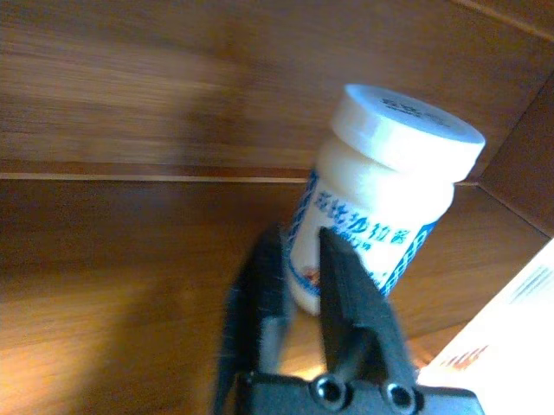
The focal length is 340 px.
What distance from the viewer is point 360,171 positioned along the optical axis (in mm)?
123

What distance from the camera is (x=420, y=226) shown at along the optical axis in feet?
0.421

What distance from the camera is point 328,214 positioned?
0.137 meters

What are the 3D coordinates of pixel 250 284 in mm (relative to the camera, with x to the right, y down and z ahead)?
(-6, 18, 84)

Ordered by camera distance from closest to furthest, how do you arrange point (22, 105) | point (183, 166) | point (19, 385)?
point (19, 385), point (22, 105), point (183, 166)

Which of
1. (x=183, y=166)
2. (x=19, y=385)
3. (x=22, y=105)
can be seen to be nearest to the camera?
(x=19, y=385)

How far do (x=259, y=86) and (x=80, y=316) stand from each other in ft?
0.548

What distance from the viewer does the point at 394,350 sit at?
0.239 ft

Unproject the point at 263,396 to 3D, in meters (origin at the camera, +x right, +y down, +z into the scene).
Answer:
(-0.002, 0.031, 0.056)

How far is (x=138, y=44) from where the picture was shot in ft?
0.599

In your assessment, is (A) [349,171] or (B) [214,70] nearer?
(A) [349,171]

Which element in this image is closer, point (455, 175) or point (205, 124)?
point (455, 175)

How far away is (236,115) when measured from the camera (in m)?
0.231

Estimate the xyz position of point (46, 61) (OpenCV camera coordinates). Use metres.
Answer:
(-0.117, -0.075, 0.171)

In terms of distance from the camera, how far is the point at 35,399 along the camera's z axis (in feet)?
0.359

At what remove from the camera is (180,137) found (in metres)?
0.225

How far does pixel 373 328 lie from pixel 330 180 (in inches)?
2.74

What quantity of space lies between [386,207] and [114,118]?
0.167 meters

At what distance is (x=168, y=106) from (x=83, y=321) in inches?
5.21

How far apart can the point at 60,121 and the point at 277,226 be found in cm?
15.9

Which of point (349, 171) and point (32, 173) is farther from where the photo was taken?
point (32, 173)

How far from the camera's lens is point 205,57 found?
0.201 meters

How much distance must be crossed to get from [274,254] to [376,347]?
0.033 metres
